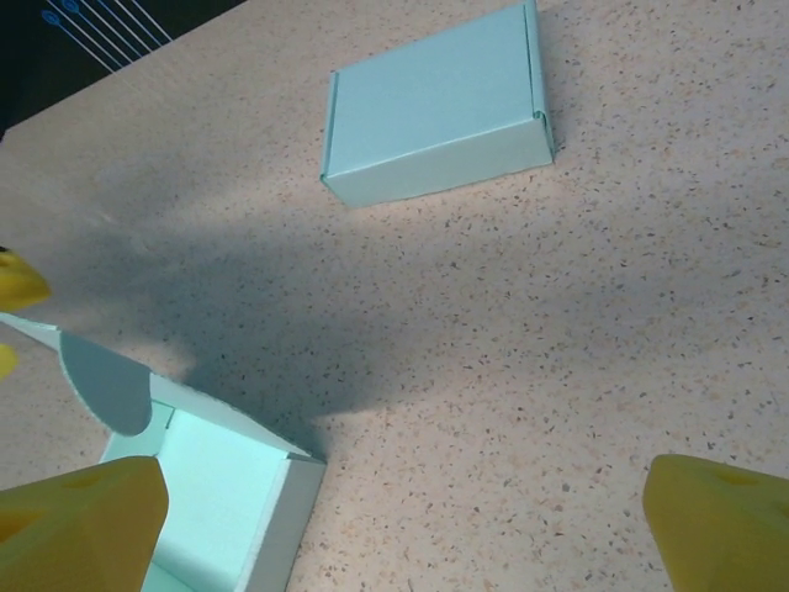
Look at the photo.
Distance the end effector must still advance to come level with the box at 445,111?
~25.9 cm
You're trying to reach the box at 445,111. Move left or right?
right
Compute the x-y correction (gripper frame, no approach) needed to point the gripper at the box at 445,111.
right: 2.9 cm and up: 4.5 cm
